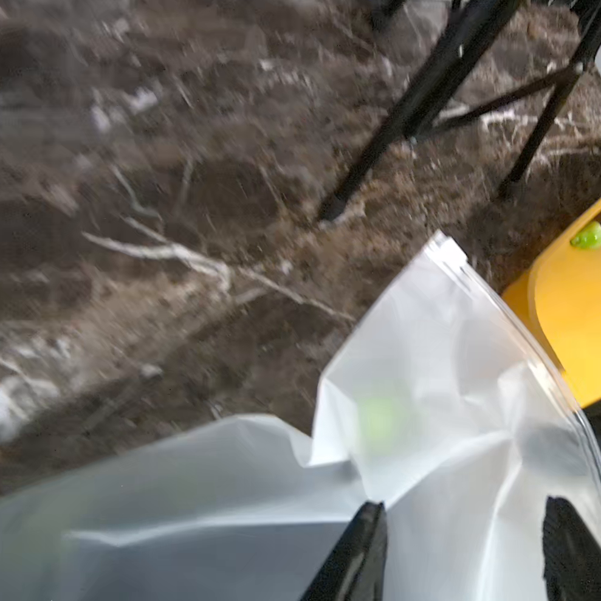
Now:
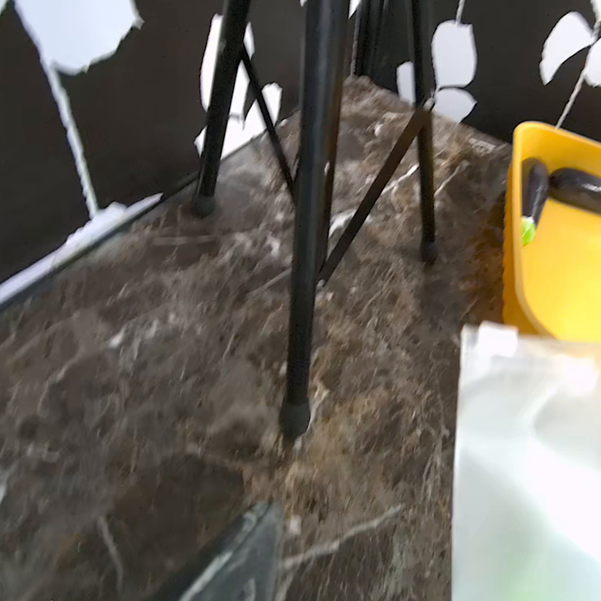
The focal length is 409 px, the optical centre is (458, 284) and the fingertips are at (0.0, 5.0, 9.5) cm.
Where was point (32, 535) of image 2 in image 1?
[153, 136]
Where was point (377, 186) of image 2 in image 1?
[497, 101]
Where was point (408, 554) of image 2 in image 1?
[334, 345]
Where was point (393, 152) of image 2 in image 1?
[528, 85]
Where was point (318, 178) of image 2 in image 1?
[445, 56]
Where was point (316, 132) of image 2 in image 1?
[465, 21]
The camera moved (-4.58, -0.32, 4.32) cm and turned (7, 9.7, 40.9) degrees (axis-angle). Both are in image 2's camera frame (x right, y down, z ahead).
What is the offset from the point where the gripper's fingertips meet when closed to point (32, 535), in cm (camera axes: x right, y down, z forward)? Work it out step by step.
In image 1: (153, 136)
Lens distortion: small, but non-square pixels can throw off triangulation
Depth ~ 19.8 cm
Right of the camera ~ -20.7 cm
Down from the camera ~ 11.5 cm
Offset = (right, down, depth) - fingertips = (-20.7, 11.5, 19.8) - (0.0, 5.0, 9.5) = (-20.7, 6.5, 10.3) cm
Between the fingers? no
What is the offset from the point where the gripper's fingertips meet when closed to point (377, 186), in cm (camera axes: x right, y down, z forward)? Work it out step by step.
In image 1: (497, 101)
Lens distortion: small, but non-square pixels can throw off triangulation
Depth ~ 30.1 cm
Right of the camera ~ -6.0 cm
Down from the camera ~ -6.7 cm
Offset = (right, down, depth) - fingertips = (-6.0, -6.7, 30.1) - (0.0, 5.0, 9.5) = (-6.0, -11.7, 20.6) cm
Between the fingers? no
